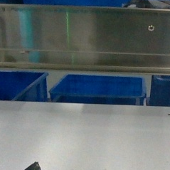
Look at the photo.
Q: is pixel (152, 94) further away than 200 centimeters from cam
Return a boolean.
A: false
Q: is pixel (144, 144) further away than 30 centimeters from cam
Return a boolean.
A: true
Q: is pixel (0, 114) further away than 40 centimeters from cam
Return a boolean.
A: true
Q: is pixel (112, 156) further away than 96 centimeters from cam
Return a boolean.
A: false
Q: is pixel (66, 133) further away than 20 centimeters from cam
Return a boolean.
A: true
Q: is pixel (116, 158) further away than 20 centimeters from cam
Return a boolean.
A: true
